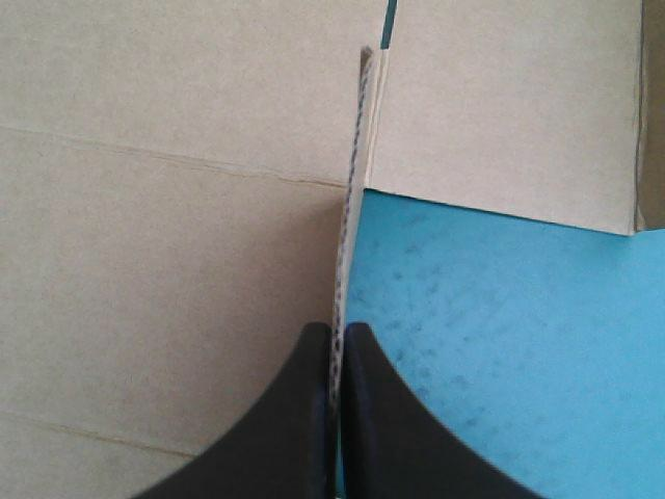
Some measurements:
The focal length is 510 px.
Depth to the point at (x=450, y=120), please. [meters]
0.204 meters
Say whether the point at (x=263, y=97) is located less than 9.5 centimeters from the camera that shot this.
no
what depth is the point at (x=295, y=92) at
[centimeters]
20.7 centimeters
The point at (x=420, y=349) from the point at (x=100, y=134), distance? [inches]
5.8 inches
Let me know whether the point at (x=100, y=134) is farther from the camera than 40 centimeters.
no
